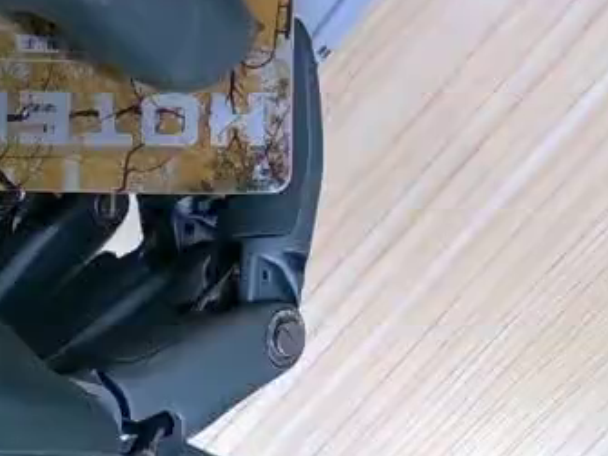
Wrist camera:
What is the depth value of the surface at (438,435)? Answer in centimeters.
26.1 cm
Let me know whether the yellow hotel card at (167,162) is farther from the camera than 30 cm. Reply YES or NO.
NO
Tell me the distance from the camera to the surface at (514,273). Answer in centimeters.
23.7 cm
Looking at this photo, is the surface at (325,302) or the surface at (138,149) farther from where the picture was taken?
the surface at (325,302)
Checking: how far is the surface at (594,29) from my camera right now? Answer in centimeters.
20.5 cm
